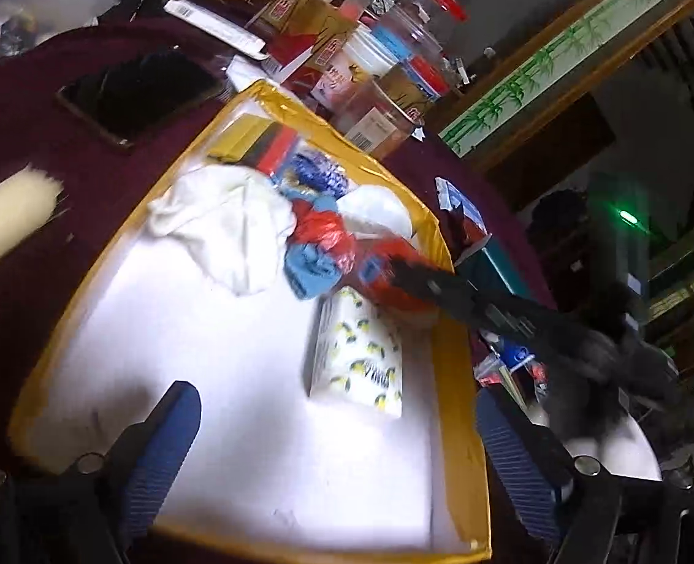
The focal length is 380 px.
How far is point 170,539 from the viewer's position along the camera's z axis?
0.111 m

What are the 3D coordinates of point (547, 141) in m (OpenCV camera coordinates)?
(2.644, -1.835, 4.202)

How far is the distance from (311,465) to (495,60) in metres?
1.441

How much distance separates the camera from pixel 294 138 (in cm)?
28.4

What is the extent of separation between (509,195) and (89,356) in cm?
539.7

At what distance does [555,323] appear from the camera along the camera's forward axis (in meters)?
0.152

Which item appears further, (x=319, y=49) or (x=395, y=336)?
(x=319, y=49)

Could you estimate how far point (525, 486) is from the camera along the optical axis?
0.257 ft

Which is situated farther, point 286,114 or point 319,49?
point 319,49

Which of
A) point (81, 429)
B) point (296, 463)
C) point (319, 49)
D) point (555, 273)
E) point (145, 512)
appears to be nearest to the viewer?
point (145, 512)

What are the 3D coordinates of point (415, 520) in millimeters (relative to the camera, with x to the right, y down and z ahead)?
(43, 147, 196)

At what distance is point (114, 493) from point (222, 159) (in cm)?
21.5

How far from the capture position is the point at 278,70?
383mm

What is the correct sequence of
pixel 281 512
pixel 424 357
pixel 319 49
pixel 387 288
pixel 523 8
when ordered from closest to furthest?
pixel 281 512 < pixel 387 288 < pixel 424 357 < pixel 319 49 < pixel 523 8

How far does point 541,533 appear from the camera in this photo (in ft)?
0.217

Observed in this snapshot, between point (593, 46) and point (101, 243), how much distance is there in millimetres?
1683

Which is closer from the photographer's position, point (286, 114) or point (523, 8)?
point (286, 114)

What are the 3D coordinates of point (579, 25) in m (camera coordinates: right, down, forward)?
(0.909, -0.990, 1.000)

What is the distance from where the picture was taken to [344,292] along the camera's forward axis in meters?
0.235

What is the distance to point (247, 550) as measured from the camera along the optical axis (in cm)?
9.8

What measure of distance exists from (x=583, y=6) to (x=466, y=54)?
0.520 m

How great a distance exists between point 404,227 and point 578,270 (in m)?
3.632

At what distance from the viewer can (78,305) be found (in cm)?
10.6
